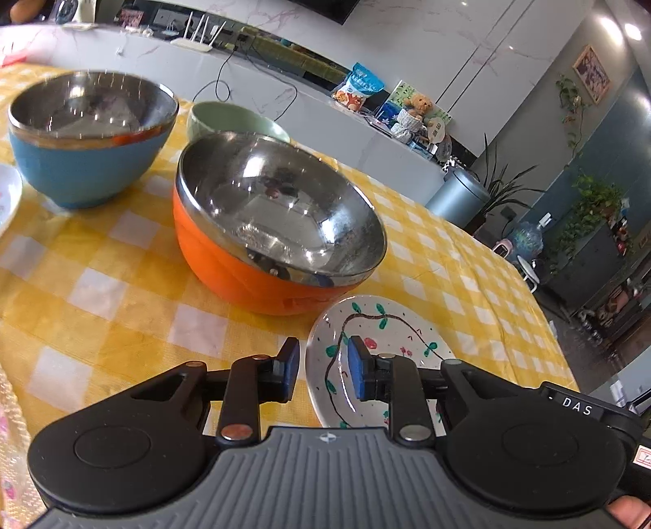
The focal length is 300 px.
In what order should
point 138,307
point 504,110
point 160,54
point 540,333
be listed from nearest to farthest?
point 138,307, point 540,333, point 160,54, point 504,110

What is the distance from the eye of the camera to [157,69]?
0.951 metres

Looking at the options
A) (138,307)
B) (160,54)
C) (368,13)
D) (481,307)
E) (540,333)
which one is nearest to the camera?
(138,307)

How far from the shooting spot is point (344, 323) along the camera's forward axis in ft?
0.634

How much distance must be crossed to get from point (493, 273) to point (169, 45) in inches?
55.93

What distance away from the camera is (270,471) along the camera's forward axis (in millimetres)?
47

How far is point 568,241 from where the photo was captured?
1.983m

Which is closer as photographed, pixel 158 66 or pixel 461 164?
pixel 158 66

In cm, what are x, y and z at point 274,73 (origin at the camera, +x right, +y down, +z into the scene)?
(-23.5, -89.5, 114.3)

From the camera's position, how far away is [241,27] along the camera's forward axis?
3.488ft

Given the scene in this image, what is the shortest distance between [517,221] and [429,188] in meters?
1.049

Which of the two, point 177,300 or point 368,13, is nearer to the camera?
point 177,300

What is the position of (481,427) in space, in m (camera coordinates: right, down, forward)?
(0.036, 0.036, 0.056)

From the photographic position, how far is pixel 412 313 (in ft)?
0.796

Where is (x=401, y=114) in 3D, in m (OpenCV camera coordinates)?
(0.383, -0.802, 1.365)

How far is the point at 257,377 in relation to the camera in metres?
0.089

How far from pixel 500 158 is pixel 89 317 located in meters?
2.090

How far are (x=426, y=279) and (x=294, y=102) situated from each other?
1.150 meters

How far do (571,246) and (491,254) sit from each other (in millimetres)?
2280

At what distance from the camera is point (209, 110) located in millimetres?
239

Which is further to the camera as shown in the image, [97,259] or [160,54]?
[160,54]

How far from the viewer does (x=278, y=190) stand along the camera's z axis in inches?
7.50

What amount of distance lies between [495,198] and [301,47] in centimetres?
138.7
